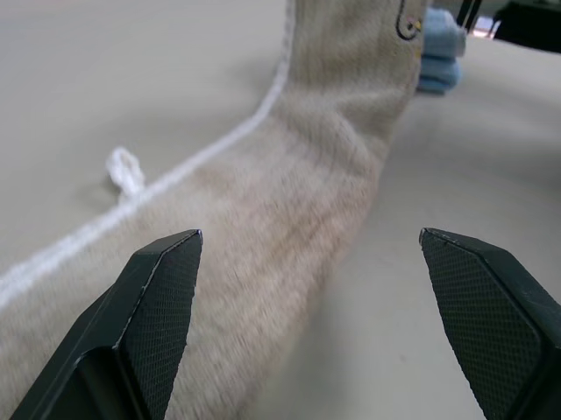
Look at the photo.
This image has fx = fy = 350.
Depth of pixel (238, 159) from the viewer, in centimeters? 20.2 cm
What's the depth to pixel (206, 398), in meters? 0.108 m
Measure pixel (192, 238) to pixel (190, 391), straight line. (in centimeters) 5.2 cm
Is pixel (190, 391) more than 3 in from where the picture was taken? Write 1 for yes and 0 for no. 1
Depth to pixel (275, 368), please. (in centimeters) 12.1 cm
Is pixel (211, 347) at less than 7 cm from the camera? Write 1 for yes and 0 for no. 0
